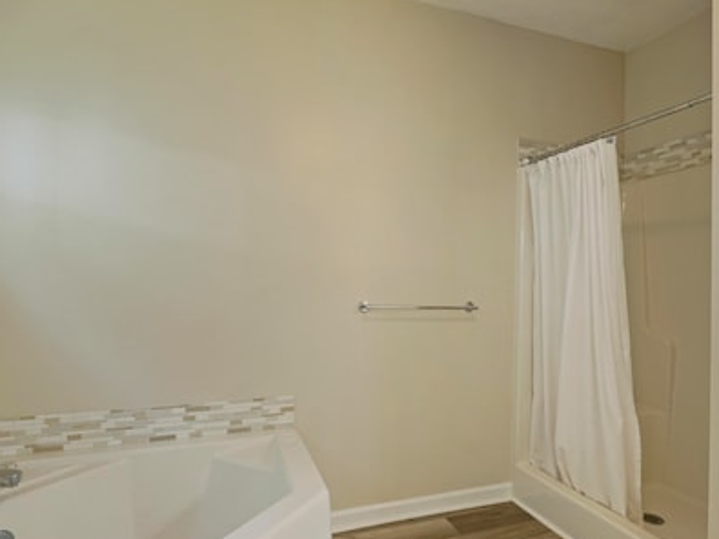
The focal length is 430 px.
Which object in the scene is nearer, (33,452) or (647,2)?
(33,452)

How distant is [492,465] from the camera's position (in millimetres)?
2280

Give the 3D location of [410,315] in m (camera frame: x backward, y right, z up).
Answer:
(-2.18, 0.27, -0.24)

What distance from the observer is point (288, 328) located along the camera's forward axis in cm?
202

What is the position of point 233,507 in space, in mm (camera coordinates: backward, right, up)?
(-1751, -506, -976)

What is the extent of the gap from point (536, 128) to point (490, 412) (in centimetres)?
162

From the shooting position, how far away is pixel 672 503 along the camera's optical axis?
211cm

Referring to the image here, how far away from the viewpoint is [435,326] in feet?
7.27

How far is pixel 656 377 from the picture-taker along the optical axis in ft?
7.50

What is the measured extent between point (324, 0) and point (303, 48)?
0.87 ft

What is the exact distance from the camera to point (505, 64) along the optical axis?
2.36 meters

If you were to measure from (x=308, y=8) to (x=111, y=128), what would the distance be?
1.04m

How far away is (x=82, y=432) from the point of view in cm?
177

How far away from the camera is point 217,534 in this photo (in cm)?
174

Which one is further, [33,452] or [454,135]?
[454,135]

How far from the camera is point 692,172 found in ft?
6.99

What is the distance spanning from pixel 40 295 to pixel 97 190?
47 centimetres

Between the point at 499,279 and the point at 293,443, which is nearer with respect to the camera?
the point at 293,443

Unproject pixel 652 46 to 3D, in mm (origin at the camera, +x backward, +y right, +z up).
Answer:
(-2436, 1711, 1290)

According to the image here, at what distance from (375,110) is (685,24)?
1.75 metres

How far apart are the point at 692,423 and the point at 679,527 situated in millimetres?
511
